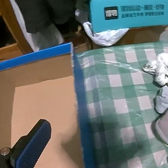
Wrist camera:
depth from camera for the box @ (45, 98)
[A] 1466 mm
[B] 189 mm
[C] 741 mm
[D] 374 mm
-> [D]
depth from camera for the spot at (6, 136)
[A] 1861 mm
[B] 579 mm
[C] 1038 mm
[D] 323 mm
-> [D]
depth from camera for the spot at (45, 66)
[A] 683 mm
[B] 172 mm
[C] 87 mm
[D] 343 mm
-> [D]
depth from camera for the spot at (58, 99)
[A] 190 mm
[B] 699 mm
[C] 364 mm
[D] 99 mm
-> [C]
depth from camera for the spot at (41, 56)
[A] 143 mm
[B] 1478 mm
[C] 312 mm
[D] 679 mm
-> [C]
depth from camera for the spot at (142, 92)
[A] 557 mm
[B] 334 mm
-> [B]
